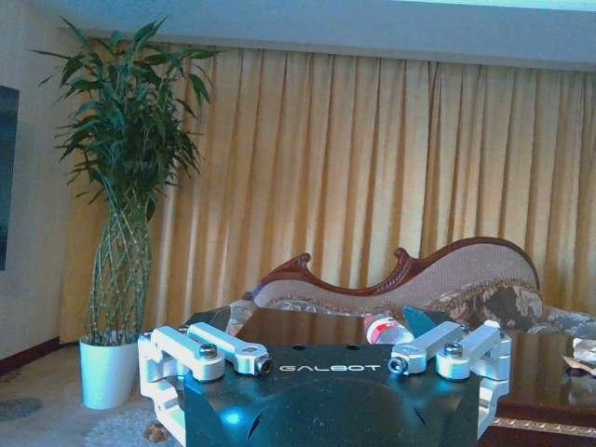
- What's the camera depth reading for the sofa at pixel [438, 274]?
- It's about 6.9 feet away.
- The bottle at pixel [386, 328] vs the surface at [394, 169]: is the first one nearer the camera?
- yes
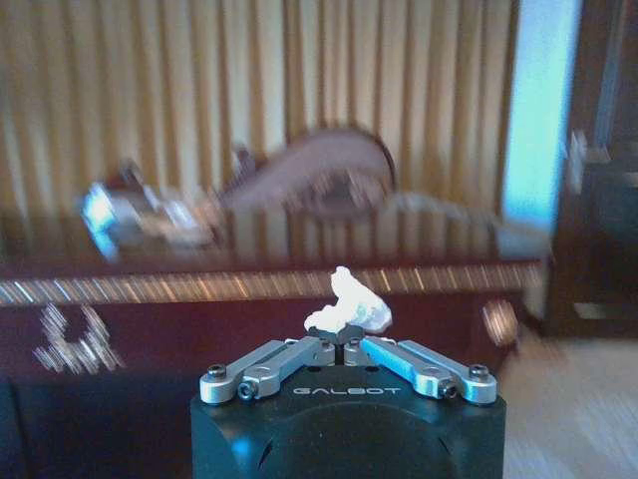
- What's the camera depth reading for the surface at [23, 173]?
- It's about 7.9 feet away.
- The surface at [191, 322] vs the surface at [581, 275]: is the first one nearer the camera?
- yes
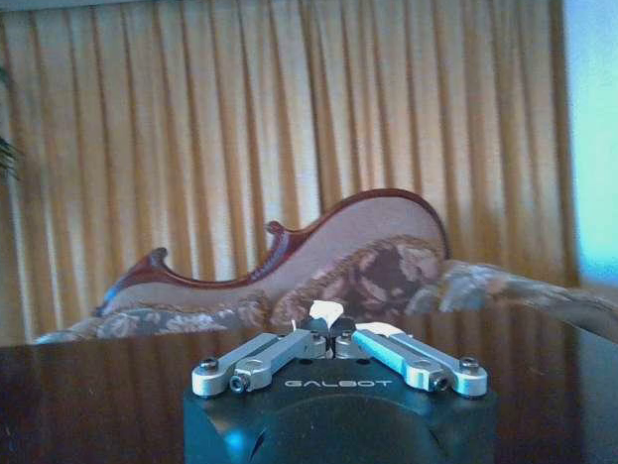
- What's the camera depth reading for the surface at [148, 154]?
- It's about 7.7 feet away.
- The surface at [230, 211] vs the surface at [281, 297]: is the first one nearer the camera?
- no
